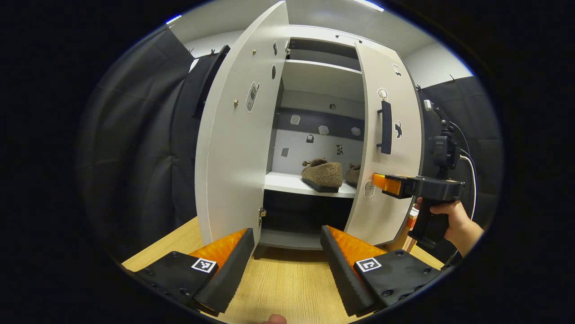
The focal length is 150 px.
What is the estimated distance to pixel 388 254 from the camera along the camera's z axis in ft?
0.200

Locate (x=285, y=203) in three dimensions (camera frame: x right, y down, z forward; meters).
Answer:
(-0.005, 0.219, 0.671)

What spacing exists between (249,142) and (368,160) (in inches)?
11.21

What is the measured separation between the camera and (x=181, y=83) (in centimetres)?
72.9

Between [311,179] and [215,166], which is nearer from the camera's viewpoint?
[215,166]

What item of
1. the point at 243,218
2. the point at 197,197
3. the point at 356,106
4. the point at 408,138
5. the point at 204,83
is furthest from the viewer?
the point at 204,83

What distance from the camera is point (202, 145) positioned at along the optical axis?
0.117 meters

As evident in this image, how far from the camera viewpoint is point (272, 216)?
1.933 ft

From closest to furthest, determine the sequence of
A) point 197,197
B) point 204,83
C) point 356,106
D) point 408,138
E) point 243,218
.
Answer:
point 197,197, point 243,218, point 408,138, point 356,106, point 204,83

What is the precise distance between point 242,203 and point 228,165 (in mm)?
98

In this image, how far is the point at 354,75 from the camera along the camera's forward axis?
0.414 meters

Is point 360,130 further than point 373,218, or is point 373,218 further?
point 360,130

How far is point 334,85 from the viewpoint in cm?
53.2

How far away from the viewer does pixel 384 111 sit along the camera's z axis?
280 mm

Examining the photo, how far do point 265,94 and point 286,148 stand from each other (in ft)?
1.375

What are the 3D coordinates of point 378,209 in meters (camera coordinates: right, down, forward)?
(0.267, 0.153, 0.338)

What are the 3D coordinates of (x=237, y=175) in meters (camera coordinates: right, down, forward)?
(-0.070, 0.019, 0.199)

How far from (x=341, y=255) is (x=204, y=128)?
17.1 cm

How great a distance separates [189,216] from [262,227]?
76.5 centimetres

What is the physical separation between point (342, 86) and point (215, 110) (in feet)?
2.008

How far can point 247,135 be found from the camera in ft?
0.714

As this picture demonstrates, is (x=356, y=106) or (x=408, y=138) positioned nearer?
(x=408, y=138)

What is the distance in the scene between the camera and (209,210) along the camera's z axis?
0.408 ft
